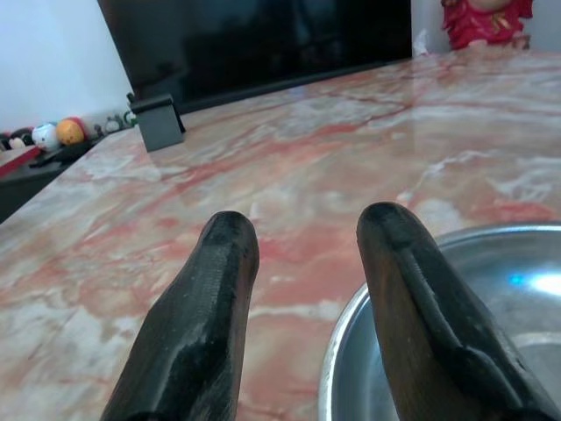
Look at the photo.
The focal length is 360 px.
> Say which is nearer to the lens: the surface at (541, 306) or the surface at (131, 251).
the surface at (541, 306)
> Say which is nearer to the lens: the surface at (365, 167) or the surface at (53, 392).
the surface at (53, 392)
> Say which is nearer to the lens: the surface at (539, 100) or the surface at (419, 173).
the surface at (419, 173)
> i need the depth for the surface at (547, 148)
32.6 centimetres
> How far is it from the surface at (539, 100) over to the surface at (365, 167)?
25.1 centimetres
